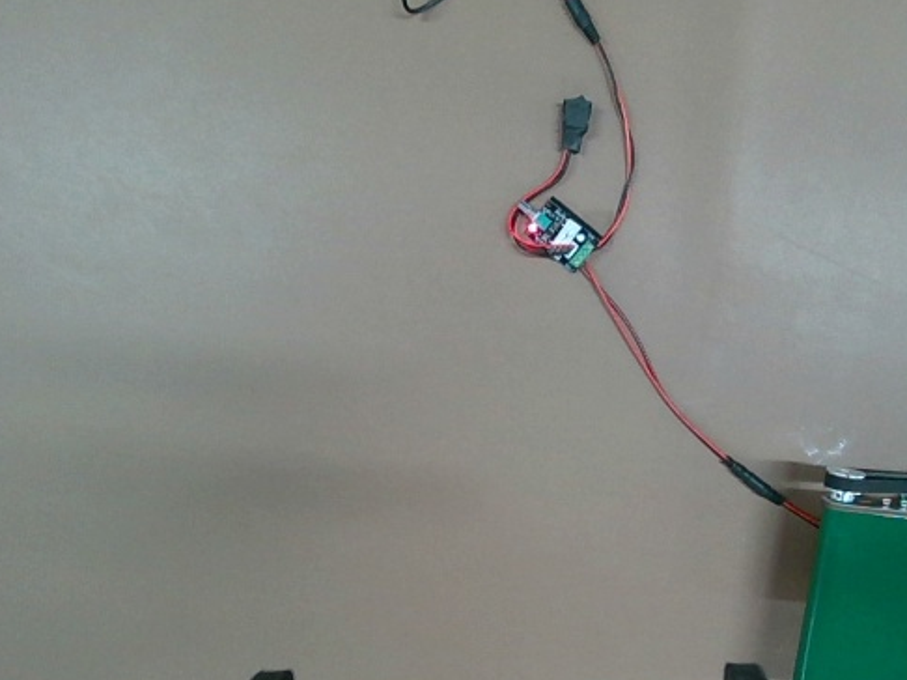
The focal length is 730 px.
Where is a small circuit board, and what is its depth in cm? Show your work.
Pixel: (557, 225)
Edge pixels: (540, 211), (586, 257)
Apparent span = sqrt((586 - 540)^2 + (257 - 211)^2) = 65 px
True span: about 4.8 cm
Depth = focal length * true span / apparent span = 730 * 4.8 / 65 = 53.9 cm
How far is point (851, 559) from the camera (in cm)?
52.9
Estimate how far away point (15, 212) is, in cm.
53.8
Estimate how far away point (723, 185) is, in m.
0.549
